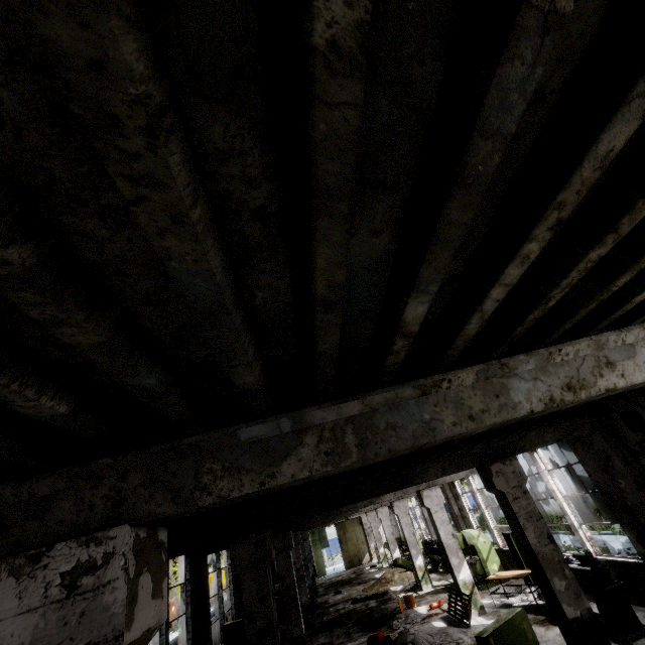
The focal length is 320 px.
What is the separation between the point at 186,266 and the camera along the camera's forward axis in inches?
45.1

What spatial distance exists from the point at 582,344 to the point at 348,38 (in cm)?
278

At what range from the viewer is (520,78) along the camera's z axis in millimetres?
896

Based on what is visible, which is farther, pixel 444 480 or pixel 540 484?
pixel 540 484

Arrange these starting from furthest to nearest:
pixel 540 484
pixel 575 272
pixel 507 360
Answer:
pixel 540 484 → pixel 507 360 → pixel 575 272

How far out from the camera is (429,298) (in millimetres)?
1764

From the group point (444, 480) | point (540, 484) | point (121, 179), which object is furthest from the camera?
point (540, 484)

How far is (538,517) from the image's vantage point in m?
7.08

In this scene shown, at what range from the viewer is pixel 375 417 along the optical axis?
7.51 ft

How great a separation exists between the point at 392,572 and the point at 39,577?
23132 millimetres

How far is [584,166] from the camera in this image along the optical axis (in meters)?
1.24

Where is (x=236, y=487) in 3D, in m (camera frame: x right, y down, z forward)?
(-0.56, 1.08, 2.11)

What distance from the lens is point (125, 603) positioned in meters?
1.71

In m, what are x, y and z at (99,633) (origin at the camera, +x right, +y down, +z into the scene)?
(-1.14, 1.59, 1.64)

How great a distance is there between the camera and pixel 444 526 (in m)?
12.1

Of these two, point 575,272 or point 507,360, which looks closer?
point 575,272

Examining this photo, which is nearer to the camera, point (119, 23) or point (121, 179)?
point (119, 23)

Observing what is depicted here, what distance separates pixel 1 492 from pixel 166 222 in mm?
2196

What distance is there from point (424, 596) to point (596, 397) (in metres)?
17.3

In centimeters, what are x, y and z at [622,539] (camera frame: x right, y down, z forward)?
(1353, 980, 1455)

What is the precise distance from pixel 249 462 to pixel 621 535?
21.6m

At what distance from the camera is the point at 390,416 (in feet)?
7.55

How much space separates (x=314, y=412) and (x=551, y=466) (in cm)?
2925
